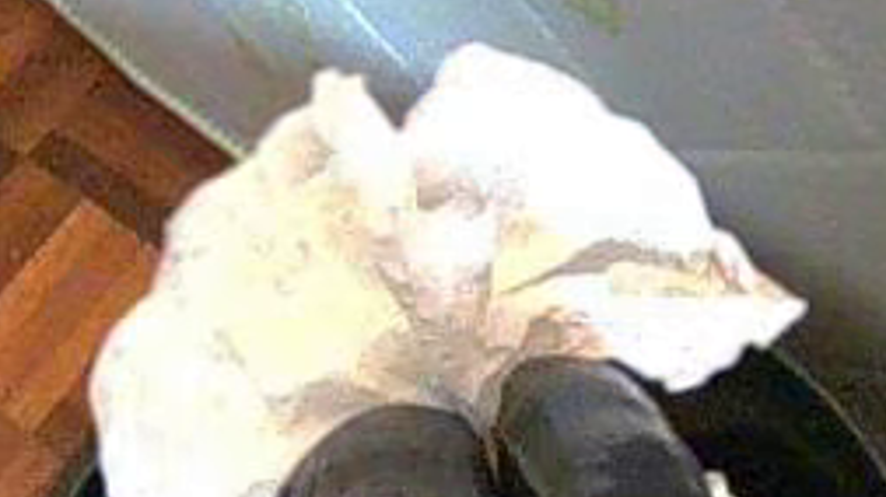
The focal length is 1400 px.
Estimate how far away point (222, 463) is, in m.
0.114
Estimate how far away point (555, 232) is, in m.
0.118
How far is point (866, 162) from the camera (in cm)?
34.1
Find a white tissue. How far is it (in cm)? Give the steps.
Pixel: (369, 267)
Edge pixels: (92, 404), (673, 160)
Span in the image = sqrt((673 - 92)**2 + (404 - 160)**2) = 630 px
Actual span ~ 5.7 cm
Distance = focal length * actual span / span in the image = 1400 * 5.7 / 630 = 12.7 cm
